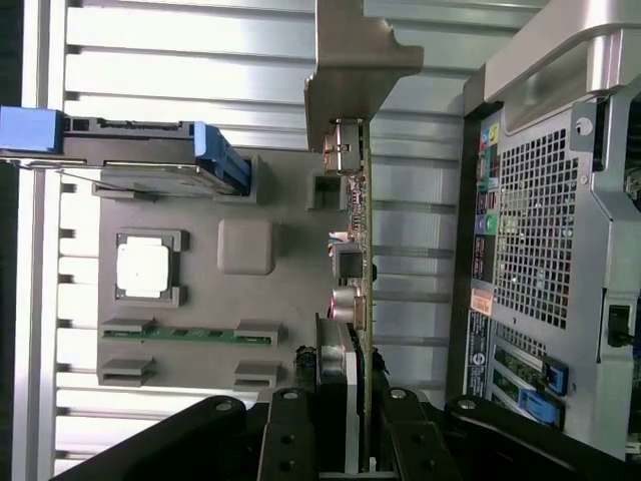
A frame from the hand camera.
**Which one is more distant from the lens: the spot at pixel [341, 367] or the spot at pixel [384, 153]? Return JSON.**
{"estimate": "spot at pixel [384, 153]"}

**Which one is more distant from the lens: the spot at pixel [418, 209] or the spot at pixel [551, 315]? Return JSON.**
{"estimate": "spot at pixel [418, 209]"}

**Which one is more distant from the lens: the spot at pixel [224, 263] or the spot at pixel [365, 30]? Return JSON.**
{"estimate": "spot at pixel [224, 263]"}

